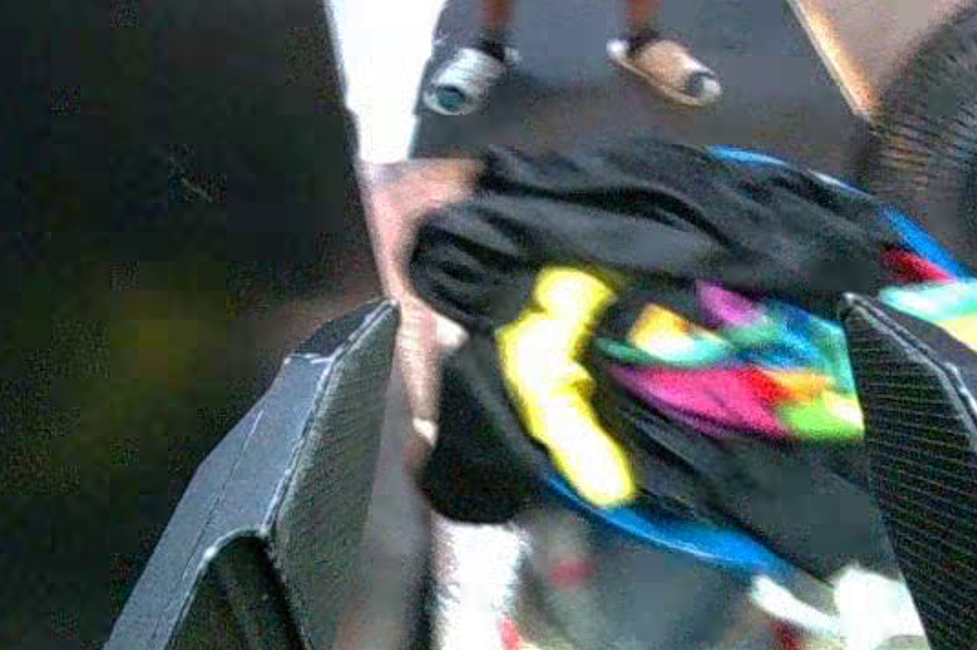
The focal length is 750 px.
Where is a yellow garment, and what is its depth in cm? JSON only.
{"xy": [541, 345], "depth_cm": 36.9}
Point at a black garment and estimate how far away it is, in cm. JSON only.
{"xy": [638, 209], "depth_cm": 41.1}
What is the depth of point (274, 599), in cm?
7.4
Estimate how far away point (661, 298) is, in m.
0.368
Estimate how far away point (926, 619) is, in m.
0.087
